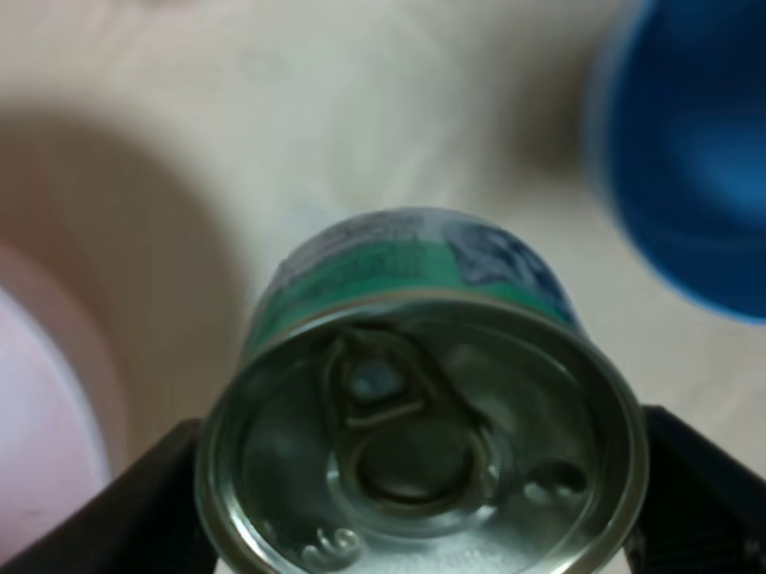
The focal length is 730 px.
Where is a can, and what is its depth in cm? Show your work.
Pixel: (421, 417)
Endpoints: (228, 391), (628, 391)
Apparent size = 628 - 228 = 400 px
Physical size ≈ 5.0 cm
Depth = focal length * physical size / apparent size = 730 * 5.0 / 400 = 9.1 cm
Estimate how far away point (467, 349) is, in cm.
9.1
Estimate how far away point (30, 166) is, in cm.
24.4
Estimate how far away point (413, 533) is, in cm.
9.7
